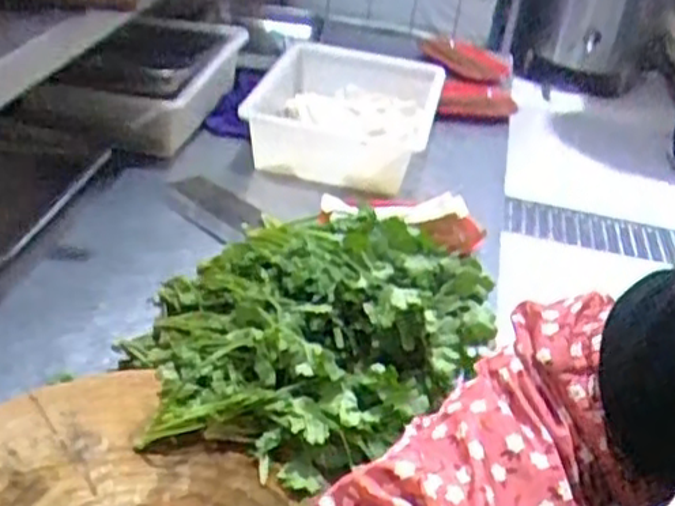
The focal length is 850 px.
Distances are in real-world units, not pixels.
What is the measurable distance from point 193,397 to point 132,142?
1.867ft

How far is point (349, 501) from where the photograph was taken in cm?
39.6

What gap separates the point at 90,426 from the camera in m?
0.68

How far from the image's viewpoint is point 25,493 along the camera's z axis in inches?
24.71

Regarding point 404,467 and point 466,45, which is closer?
point 404,467

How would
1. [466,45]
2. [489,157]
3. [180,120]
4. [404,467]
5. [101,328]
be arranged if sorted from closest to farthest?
[404,467], [101,328], [180,120], [489,157], [466,45]

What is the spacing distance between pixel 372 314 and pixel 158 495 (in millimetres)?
226

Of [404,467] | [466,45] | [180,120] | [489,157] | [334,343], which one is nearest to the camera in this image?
[404,467]

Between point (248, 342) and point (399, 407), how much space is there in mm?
136

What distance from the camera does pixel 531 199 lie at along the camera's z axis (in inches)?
107.14

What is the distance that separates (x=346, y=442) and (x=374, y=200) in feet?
1.82

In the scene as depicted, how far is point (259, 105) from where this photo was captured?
1.18 m

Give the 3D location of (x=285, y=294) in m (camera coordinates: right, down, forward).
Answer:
(-0.046, 0.036, 0.750)

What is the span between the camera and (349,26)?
163.8 centimetres

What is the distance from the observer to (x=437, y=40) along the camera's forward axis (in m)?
1.73

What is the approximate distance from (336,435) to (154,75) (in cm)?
63.2

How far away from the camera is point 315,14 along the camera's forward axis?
5.358 feet

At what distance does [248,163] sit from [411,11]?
0.64 metres

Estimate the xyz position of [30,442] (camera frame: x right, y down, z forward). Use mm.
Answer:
(-237, 147, 660)

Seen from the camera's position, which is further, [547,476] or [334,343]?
[334,343]

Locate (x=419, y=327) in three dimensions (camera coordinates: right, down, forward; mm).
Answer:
(72, 64, 742)

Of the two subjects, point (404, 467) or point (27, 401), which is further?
point (27, 401)

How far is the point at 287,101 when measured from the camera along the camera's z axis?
1271 millimetres
